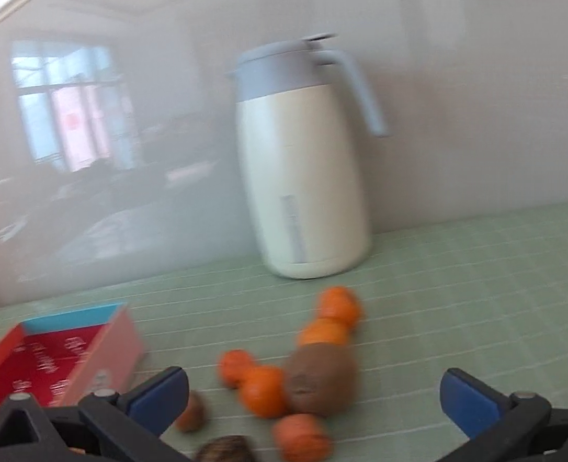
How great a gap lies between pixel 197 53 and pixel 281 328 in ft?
1.267

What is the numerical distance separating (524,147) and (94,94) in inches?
25.30

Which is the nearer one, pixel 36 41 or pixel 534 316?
pixel 534 316

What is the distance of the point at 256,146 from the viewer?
1.367ft

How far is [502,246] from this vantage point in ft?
1.318

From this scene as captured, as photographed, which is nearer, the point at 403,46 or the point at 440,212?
the point at 403,46

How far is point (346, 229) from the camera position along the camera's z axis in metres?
0.429

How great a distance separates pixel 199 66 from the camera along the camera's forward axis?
0.502m

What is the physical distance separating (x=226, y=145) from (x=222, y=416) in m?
0.373

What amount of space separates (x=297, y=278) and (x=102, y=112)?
1.287 ft

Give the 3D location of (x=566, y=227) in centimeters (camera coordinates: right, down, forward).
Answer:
(36.4, -1.6, 41.0)

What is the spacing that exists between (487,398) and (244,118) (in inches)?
15.30

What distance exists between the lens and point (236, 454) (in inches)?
7.57

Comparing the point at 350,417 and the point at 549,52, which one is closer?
the point at 350,417

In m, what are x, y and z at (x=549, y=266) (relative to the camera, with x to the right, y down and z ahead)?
(0.277, 0.030, 0.338)

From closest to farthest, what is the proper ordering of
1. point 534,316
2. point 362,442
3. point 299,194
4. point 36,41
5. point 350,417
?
point 362,442 < point 350,417 < point 534,316 < point 299,194 < point 36,41

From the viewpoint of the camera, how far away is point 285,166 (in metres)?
0.405

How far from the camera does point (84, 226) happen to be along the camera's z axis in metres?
0.597

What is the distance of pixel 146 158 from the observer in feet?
1.807

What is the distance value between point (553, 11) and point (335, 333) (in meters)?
0.555

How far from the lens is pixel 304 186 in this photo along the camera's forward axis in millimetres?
407

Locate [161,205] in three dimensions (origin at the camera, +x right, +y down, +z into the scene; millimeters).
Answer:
(-186, -42, 571)

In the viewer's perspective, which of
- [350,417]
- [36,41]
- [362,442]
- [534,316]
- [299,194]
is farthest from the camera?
[36,41]
